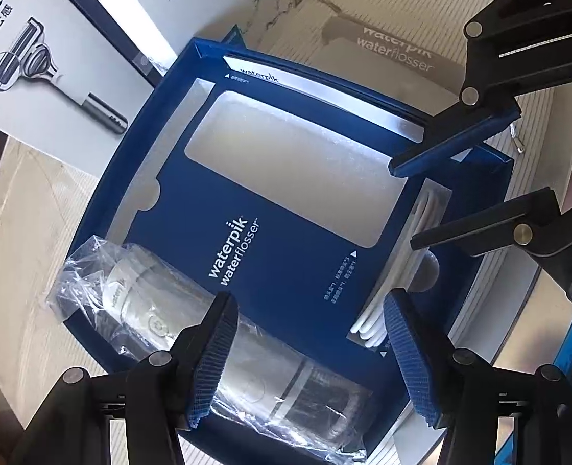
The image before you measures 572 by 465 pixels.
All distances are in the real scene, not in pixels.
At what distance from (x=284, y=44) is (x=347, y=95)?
0.439ft

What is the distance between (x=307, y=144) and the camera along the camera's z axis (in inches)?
6.02

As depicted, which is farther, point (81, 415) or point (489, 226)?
point (489, 226)

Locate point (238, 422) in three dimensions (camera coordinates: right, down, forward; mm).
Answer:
(-24, 91, 130)

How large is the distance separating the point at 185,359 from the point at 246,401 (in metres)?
0.06

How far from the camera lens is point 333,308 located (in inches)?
5.43

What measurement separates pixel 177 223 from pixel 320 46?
0.594 feet

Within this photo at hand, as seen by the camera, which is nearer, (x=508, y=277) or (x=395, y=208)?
(x=395, y=208)

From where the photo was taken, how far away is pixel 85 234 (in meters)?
0.16

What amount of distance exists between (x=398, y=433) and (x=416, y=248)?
0.15 m

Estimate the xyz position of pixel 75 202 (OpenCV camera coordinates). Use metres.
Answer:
(-0.217, -0.027, 0.271)

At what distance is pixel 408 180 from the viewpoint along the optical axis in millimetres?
140

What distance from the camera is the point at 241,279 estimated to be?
0.488 ft

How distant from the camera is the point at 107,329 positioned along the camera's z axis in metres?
0.15

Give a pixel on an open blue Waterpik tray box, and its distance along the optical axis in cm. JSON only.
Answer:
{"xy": [276, 243], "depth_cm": 14.8}

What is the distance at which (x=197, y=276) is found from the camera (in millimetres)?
153

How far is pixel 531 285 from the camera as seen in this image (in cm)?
13.5

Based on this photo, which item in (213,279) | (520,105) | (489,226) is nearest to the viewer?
(489,226)

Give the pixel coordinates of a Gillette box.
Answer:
(35, 63)

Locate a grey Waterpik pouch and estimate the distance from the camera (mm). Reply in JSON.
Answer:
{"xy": [392, 48], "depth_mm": 206}
